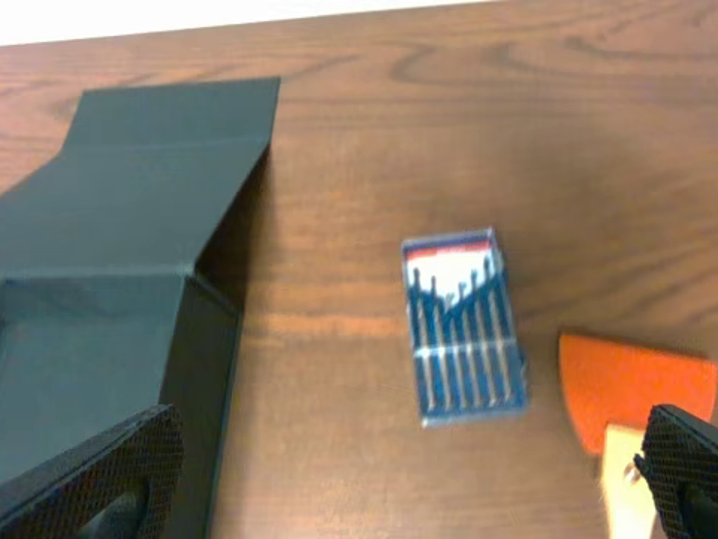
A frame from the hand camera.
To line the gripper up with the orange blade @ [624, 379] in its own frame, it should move 13.6 cm to the right and 12.1 cm down.
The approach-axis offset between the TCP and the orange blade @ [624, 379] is 17.9 cm.
